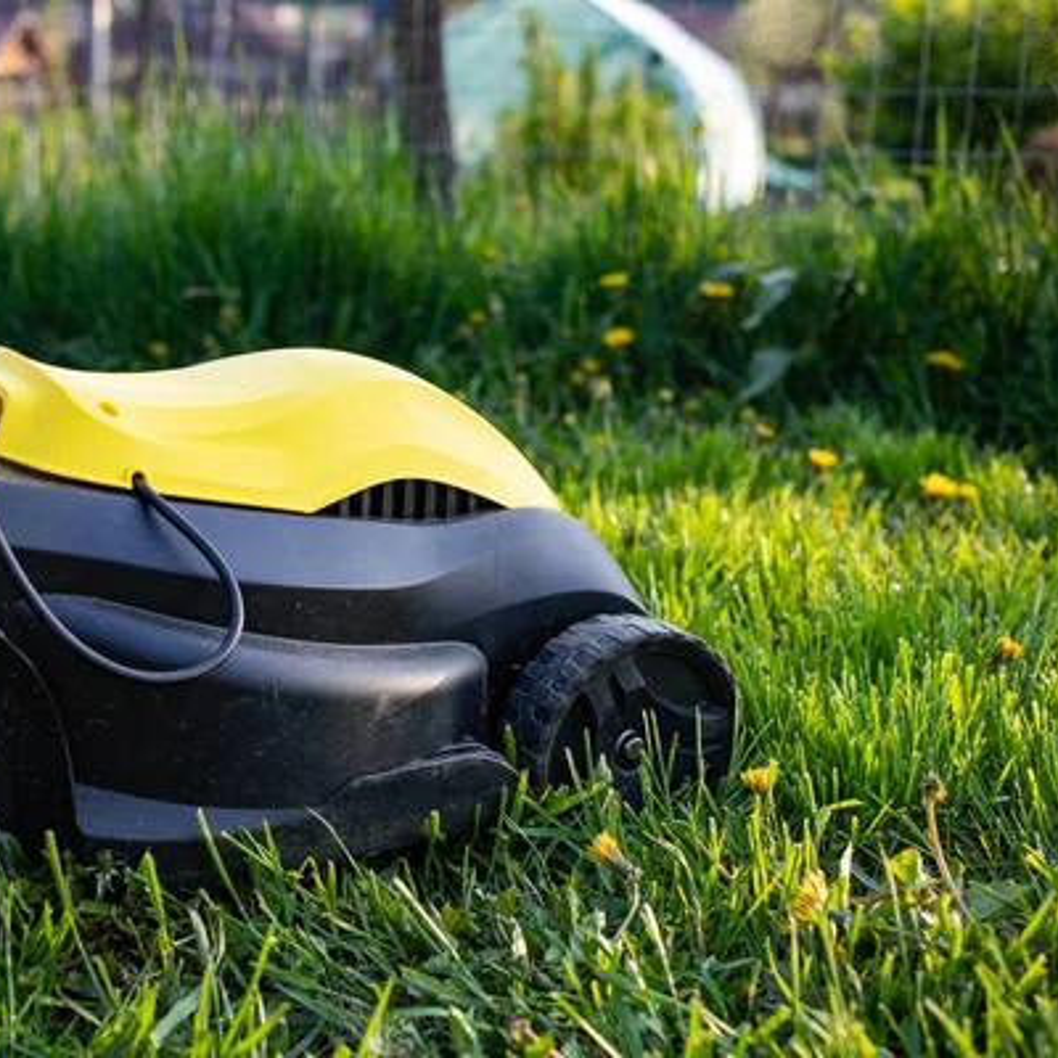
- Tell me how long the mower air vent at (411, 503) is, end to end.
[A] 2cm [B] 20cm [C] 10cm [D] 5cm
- [C]
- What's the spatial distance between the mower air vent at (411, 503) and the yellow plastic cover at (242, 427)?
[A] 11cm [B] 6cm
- [A]
